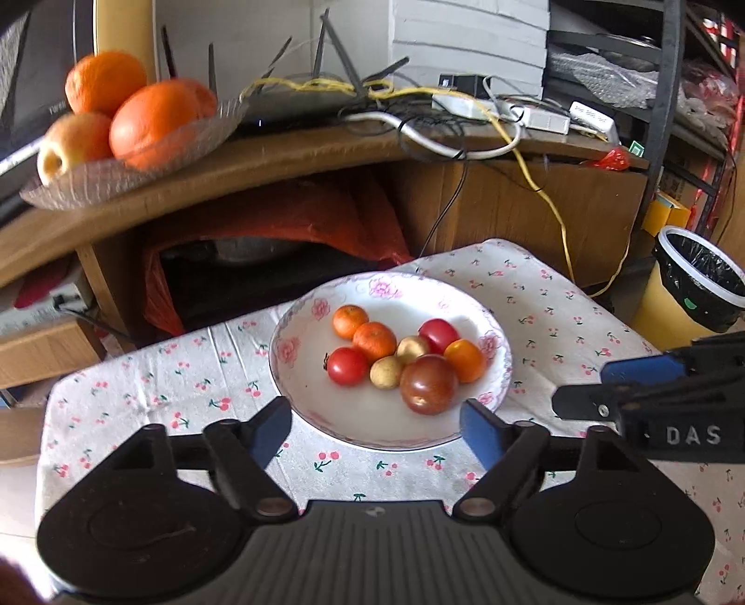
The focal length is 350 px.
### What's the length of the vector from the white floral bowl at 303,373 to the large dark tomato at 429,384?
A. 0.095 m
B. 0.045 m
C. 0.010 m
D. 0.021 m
A

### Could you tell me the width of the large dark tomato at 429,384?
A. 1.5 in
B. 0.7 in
A

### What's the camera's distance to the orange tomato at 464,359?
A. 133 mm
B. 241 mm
B

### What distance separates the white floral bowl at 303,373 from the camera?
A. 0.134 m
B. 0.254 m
B

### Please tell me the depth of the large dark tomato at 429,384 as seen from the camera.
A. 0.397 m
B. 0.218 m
B

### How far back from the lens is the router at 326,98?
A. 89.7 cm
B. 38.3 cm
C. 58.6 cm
B

